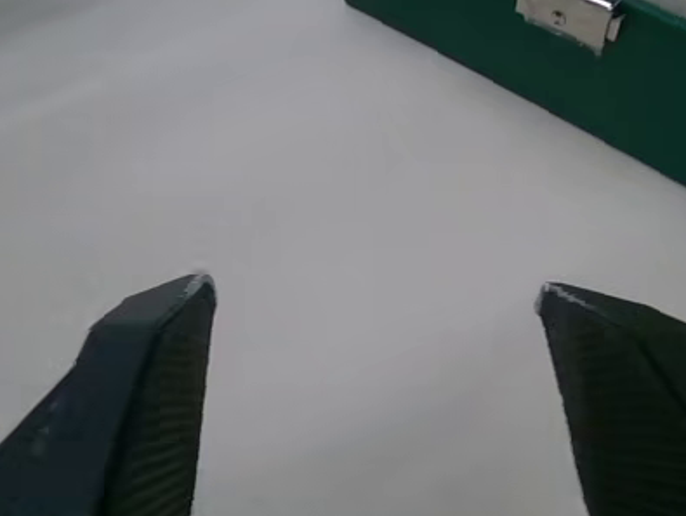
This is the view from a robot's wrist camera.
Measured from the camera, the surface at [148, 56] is 11.6 in away.
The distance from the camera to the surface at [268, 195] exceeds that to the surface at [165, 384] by 6.6 in.
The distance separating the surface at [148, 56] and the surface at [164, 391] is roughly 10.0 in.
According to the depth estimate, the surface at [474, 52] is 10.3 in from the camera.
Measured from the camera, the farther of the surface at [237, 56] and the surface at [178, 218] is the surface at [237, 56].
